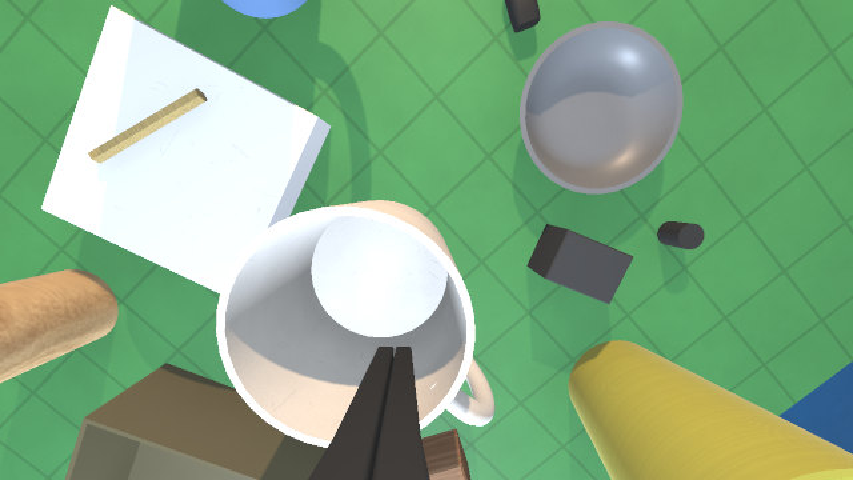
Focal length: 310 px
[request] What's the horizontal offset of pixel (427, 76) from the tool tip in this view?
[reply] 0.6 in to the right.
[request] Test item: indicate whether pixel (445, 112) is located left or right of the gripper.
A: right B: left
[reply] A
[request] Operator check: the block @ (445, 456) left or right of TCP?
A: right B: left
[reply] A
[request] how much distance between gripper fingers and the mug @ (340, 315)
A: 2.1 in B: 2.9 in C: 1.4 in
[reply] B
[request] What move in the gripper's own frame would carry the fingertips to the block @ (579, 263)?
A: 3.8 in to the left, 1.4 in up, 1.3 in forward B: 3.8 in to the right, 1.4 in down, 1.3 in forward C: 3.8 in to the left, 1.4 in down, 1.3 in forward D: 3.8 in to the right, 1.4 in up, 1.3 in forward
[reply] D
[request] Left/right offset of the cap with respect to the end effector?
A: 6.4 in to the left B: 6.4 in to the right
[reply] B
